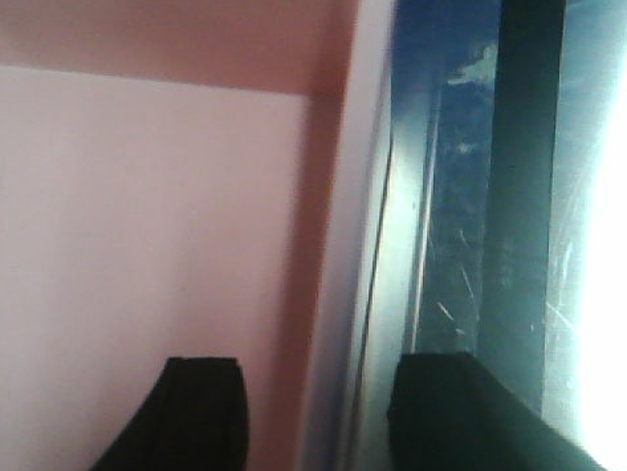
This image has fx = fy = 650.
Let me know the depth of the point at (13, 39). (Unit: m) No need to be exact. I'd estimate 0.18 m.
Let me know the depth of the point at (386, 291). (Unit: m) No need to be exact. I'd estimate 0.19 m.
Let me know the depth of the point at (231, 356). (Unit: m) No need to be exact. I'd estimate 0.18 m.
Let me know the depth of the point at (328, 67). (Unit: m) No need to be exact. I'd estimate 0.17 m.
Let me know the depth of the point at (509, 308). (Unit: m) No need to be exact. I'd estimate 0.17 m.
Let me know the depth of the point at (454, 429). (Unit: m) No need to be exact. I'd estimate 0.09 m.
